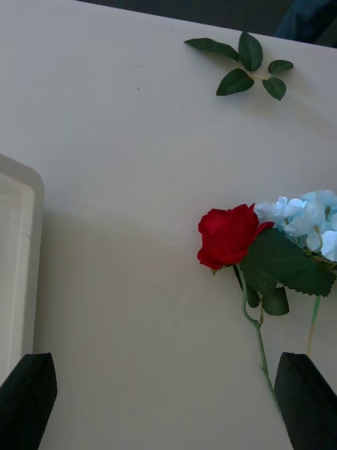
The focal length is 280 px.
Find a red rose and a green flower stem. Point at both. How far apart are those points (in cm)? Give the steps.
Red rose: pixel (231, 236), depth ≈ 29.6 cm
Green flower stem: pixel (263, 366), depth ≈ 35.0 cm
Offset across the image ≈ 17.8 cm
Depth offset = 35.0 - 29.6 = 5.4 cm
Total distance = √(offset across the image² + depth offset²) = √(17.8² + 5.4²) = 18.6 cm
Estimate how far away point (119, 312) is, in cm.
33.3
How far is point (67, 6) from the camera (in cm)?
34.9
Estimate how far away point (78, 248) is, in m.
0.332
